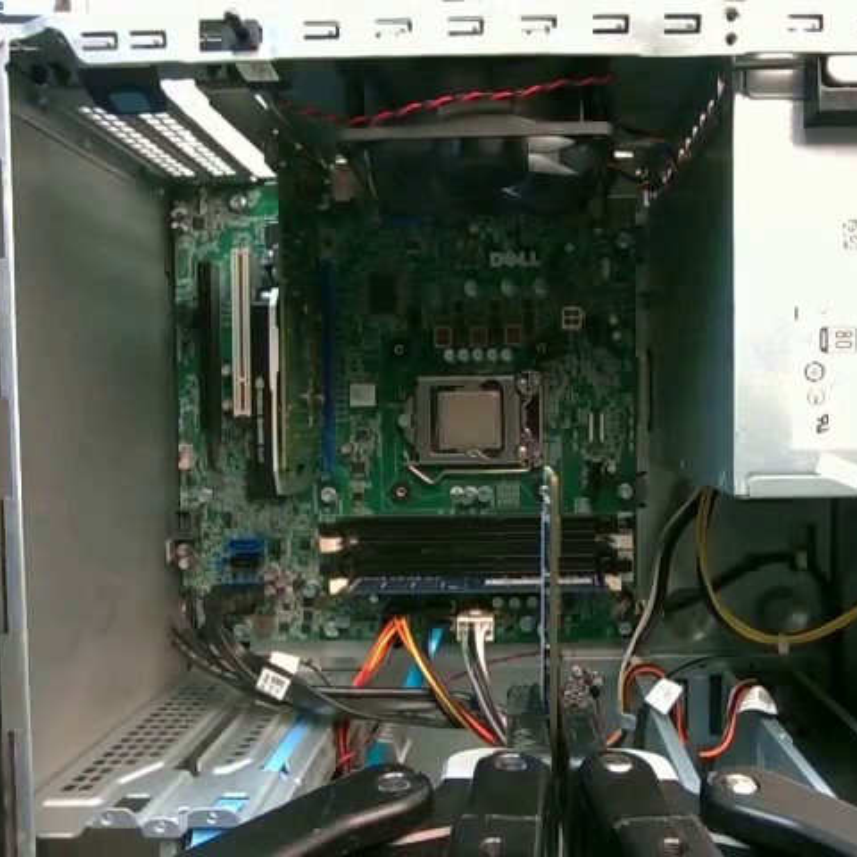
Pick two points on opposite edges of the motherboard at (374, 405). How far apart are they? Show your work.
Real size ≈ 24.2 cm
Opposite edges: (179, 403), (636, 408)
Apparent size = √((636 − 179)² + (408 − 403)²) = 457 px
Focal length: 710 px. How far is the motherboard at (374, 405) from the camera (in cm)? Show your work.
Distance = focal length × real size ÷ apparent size = 710 × 24.2 ÷ 457 = 37.6 cm
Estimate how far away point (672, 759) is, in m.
0.27
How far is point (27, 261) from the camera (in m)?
0.27
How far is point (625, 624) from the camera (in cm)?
37.4
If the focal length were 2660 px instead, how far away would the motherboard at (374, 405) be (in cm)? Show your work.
Distance = focal length × real size ÷ apparent size = 2660 × 24.2 ÷ 457 = 140.9 cm
